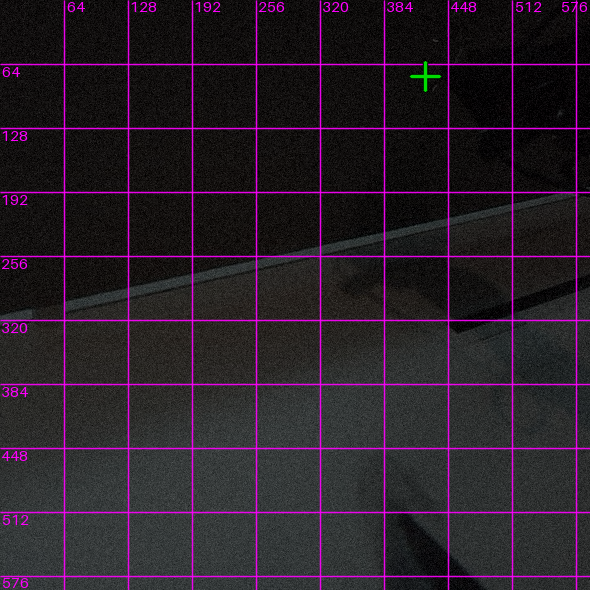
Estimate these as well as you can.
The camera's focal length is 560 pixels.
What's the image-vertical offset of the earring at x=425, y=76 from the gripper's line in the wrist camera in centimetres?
1.7 cm up
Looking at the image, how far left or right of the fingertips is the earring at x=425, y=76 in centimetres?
17.2 cm right
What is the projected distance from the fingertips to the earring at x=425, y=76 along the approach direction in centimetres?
40.8 cm
